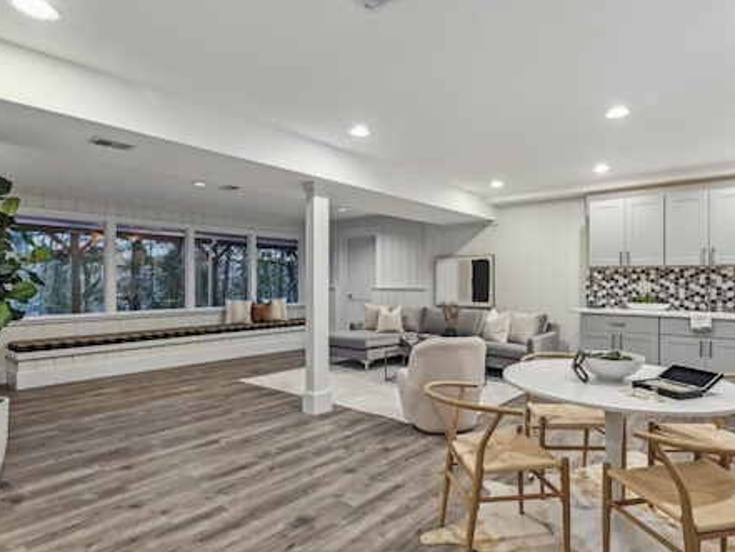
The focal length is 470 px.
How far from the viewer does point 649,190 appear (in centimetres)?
548

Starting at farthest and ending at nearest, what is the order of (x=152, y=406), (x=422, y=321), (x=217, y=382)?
1. (x=422, y=321)
2. (x=217, y=382)
3. (x=152, y=406)

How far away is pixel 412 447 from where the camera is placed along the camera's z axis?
3.64 metres

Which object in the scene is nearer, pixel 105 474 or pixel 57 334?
pixel 105 474

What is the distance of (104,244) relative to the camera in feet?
23.9

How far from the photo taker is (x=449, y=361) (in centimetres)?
372

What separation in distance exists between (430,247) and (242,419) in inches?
184

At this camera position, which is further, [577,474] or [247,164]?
[247,164]

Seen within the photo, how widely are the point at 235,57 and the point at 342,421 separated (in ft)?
10.1

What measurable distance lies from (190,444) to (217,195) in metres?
3.95

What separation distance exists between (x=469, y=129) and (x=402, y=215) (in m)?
2.83

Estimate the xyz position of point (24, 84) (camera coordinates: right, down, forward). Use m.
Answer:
(-1.89, -1.06, 2.76)

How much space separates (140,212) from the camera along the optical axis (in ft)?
24.9

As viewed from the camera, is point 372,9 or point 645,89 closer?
point 372,9

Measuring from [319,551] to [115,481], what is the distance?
1.65 m

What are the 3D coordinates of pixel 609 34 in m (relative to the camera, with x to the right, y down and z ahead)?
(1.25, -1.25, 2.42)

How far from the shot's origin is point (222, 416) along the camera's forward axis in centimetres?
460

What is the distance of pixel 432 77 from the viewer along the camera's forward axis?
3012 mm

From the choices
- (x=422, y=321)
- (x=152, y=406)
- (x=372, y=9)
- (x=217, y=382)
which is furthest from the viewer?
(x=422, y=321)

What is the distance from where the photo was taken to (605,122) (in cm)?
371

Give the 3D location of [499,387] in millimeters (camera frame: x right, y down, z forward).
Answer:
(1571, 1328, 5493)

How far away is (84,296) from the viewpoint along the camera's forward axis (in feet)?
23.3

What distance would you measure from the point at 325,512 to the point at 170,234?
6499mm
